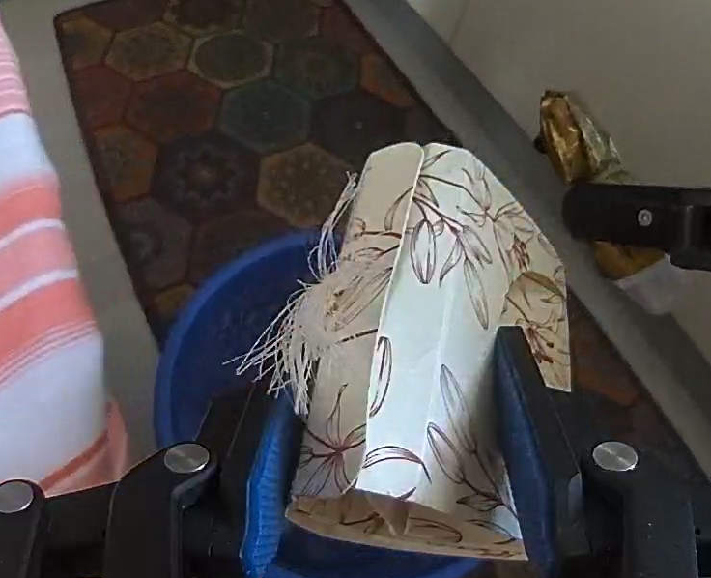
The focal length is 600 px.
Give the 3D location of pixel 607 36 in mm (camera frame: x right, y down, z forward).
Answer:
(250, -244, 506)

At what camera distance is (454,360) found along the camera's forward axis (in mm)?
114

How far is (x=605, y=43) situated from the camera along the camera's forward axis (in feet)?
1.681

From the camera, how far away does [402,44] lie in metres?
0.808

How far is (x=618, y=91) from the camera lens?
0.524 meters

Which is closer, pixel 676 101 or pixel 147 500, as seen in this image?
pixel 147 500

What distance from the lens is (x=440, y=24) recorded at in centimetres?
72.3

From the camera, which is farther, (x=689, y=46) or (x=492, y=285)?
(x=689, y=46)

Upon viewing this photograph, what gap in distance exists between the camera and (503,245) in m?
0.140

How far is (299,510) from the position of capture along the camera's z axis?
11.7 cm

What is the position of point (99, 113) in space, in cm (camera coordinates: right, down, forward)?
(-33.7, -21.5, 69.4)

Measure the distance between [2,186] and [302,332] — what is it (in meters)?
0.102

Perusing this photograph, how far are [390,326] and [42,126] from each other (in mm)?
731

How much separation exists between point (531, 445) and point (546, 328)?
5.6cm

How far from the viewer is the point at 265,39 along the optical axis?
2.566ft

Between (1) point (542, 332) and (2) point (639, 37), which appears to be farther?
(2) point (639, 37)

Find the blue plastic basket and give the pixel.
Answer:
(197, 325)

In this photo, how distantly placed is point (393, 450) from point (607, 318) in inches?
24.25
